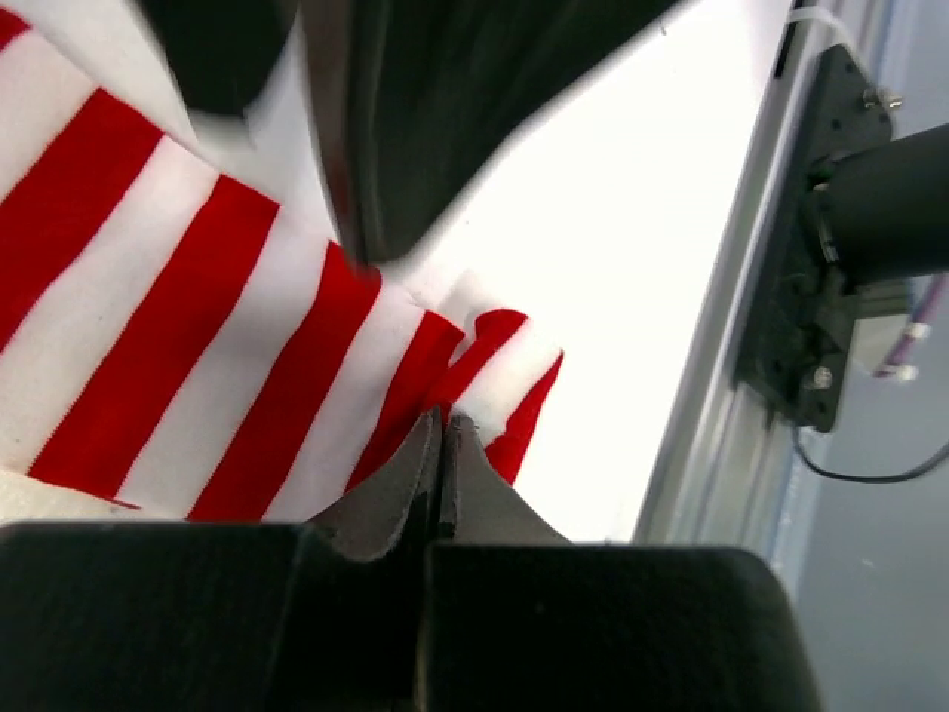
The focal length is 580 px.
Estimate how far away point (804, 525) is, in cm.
26.2
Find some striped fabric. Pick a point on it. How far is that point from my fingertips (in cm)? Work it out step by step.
Where the fingertips would meet: at (449, 429), depth ≈ 14.9 cm
Striped fabric: at (202, 367), depth ≈ 13.5 cm
Ahead = object depth - fingertip depth = 13.5 - 14.9 = -1.4 cm
Right of the fingertips ≈ -5.7 cm
Down from the fingertips ≈ -1.6 cm
Straight-line distance = √(ahead² + right² + down²) = √((-1.4)² + (-5.7)² + (-1.6)²) = 6.1 cm
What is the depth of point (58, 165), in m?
0.123
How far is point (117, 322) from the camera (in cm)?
12.7
